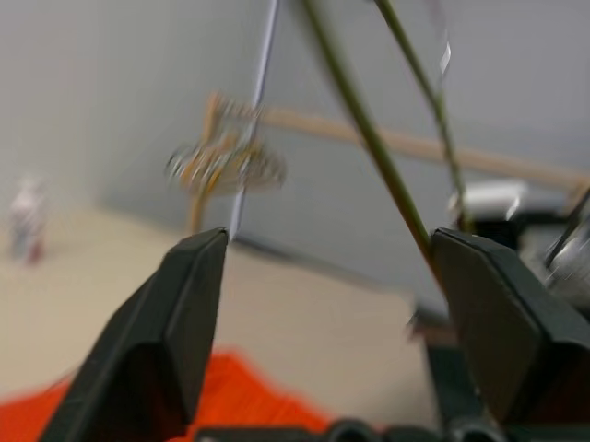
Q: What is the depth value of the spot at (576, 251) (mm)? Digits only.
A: 212
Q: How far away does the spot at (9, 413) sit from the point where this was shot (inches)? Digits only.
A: 11.5
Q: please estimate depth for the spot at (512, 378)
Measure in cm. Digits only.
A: 6.8
